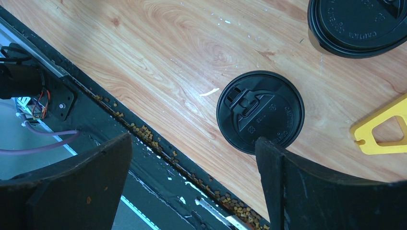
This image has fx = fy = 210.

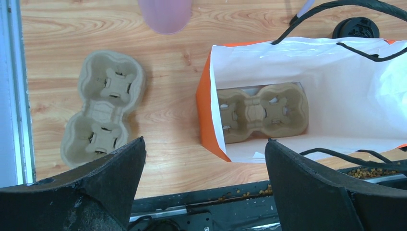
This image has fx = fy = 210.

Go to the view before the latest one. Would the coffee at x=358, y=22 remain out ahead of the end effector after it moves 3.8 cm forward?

Yes

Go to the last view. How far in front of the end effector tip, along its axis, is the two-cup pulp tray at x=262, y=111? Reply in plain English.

19.0 cm ahead.

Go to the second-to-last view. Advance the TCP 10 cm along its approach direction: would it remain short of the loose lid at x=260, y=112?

No

